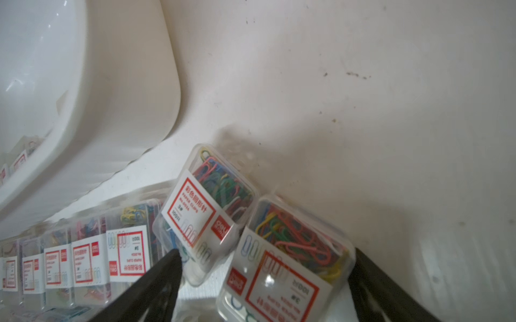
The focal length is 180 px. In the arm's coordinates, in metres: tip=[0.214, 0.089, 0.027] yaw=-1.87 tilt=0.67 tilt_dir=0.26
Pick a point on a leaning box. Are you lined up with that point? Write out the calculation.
Leaning box: at (210, 212)
Where the gripper would land if lowered vertically: (262, 261)
Offset right in the image ≈ -0.030 m
Offset up in the image ≈ 0.022 m
Image right, in the arm's axes = (cos(yaw), sin(yaw)) = (cos(-1.87), sin(-1.87)) = (-0.295, -0.956)
Image up, in the arm's axes = (-sin(yaw), cos(yaw)) = (0.956, -0.295)
Move = offset right × image right + offset up × image up = -0.030 × (-0.295, -0.956) + 0.022 × (0.956, -0.295) = (0.030, 0.022) m
Target = tip + move = (0.214, 0.089) + (0.030, 0.022) = (0.244, 0.111) m
Length of the move = √(0.030² + 0.022²) = 0.037 m
Lined up (within 0.02 m)? 0.037 ≥ 0.02, so no
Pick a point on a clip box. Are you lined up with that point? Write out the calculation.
Clip box: at (287, 259)
Where the gripper would land if lowered vertically: (262, 261)
Offset right in the image ≈ 0.015 m
Offset up in the image ≈ 0.006 m
Image right, in the arm's axes = (cos(yaw), sin(yaw)) = (cos(-1.87), sin(-1.87)) = (-0.295, -0.956)
Image up, in the arm's axes = (-sin(yaw), cos(yaw)) = (0.956, -0.295)
Move = offset right × image right + offset up × image up = 0.015 × (-0.295, -0.956) + 0.006 × (0.956, -0.295) = (0.001, -0.016) m
Target = tip + move = (0.214, 0.089) + (0.001, -0.016) = (0.215, 0.073) m
Length of the move = √(0.001² + (-0.016)²) = 0.016 m
Lined up (within 0.02 m)? 0.016 < 0.02, so yes
